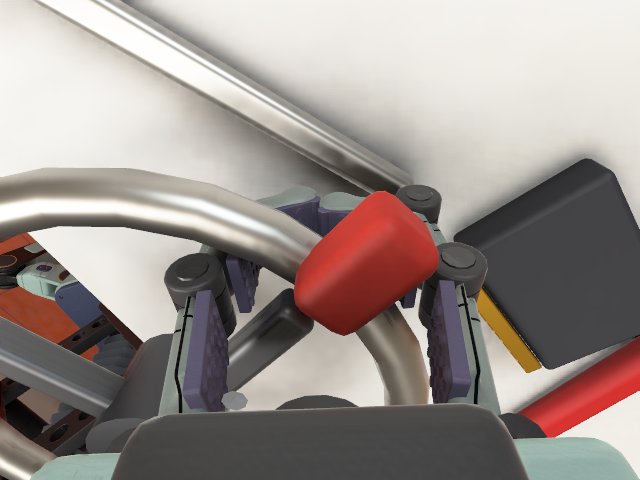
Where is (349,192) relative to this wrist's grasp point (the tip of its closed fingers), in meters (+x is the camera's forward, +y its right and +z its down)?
(0.018, 0.012, -0.008)

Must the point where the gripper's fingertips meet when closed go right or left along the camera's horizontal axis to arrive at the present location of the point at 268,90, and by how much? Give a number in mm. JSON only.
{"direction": "left", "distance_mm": 19}

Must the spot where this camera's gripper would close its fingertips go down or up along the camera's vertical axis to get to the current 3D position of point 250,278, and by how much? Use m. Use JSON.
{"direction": "down", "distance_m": 0.024}

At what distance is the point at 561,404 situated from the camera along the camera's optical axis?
0.206 metres

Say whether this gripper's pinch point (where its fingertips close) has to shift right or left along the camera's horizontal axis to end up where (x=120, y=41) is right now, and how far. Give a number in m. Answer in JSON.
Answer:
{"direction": "left", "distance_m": 0.066}

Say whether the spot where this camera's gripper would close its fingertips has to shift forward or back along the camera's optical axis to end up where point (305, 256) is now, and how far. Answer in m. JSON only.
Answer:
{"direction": "back", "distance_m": 0.044}

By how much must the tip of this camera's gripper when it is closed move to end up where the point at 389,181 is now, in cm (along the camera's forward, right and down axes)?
(0.4, 2.7, -1.0)

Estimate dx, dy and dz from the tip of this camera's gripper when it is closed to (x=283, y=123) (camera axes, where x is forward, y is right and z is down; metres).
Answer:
(-0.006, -0.013, -0.029)

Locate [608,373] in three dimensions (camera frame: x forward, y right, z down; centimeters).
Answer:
(19.3, 15.1, 7.0)

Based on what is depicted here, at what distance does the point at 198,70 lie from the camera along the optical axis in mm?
125

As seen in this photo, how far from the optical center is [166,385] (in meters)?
0.079

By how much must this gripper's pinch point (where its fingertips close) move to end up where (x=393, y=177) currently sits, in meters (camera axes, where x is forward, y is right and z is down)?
(0.003, 0.028, -0.012)

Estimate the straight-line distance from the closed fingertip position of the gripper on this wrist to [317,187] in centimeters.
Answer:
2.0

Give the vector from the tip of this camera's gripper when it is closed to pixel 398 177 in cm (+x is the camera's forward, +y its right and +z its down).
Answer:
(0.3, 3.0, -1.2)

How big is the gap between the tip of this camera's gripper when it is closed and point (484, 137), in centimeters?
6.9

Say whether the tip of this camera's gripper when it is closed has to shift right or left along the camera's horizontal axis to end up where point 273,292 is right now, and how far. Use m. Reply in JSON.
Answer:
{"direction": "left", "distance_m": 0.024}

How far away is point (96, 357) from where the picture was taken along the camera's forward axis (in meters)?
0.663

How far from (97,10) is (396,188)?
11.7 centimetres
